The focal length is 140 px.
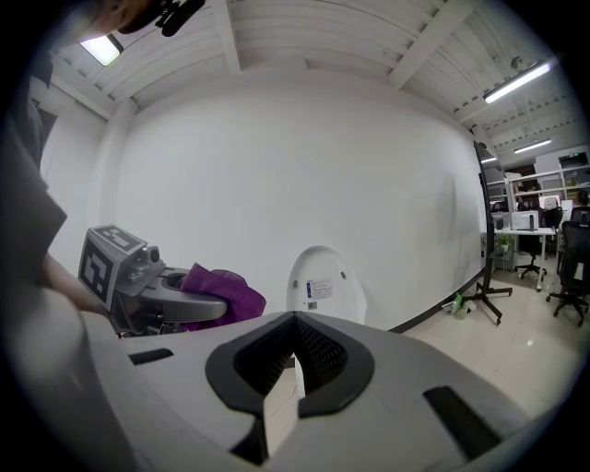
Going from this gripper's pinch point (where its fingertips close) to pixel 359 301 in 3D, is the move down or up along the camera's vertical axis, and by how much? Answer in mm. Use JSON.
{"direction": "down", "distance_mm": 289}

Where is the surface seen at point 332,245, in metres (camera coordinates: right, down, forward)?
(0.212, 0.062, 0.828)

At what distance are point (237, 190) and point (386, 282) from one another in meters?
1.18

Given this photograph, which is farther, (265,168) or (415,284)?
(415,284)

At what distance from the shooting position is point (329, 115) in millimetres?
802

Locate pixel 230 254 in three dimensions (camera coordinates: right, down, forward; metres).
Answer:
(-0.353, 0.102, 0.687)

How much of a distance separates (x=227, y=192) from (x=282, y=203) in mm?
306

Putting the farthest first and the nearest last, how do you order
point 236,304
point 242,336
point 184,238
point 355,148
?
point 355,148 > point 184,238 > point 236,304 > point 242,336

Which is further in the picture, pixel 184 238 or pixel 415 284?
pixel 415 284

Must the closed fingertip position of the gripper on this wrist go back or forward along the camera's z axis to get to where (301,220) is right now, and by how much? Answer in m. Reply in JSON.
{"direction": "forward", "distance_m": 0.658}

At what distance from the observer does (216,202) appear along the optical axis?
2.206 feet

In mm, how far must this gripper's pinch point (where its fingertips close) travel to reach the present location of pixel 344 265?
641

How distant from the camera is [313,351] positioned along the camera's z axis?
78mm

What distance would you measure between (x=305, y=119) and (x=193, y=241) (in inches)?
40.05

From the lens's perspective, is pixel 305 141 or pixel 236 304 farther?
pixel 305 141

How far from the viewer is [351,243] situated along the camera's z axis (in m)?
0.85

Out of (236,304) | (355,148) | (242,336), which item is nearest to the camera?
(242,336)

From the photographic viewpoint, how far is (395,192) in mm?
907

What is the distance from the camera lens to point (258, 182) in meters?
0.72

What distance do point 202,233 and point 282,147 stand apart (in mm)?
668

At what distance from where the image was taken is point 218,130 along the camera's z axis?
0.66 m

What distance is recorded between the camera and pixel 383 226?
89.6 cm

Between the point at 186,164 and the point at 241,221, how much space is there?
489 millimetres

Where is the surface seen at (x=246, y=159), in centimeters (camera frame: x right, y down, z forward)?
(-28.4, -42.5, 70.3)

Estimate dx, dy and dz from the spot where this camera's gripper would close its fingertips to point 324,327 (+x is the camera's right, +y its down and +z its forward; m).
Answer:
(0.025, 0.007, -0.027)

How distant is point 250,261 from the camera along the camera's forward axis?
70.9 cm

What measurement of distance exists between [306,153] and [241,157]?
385mm
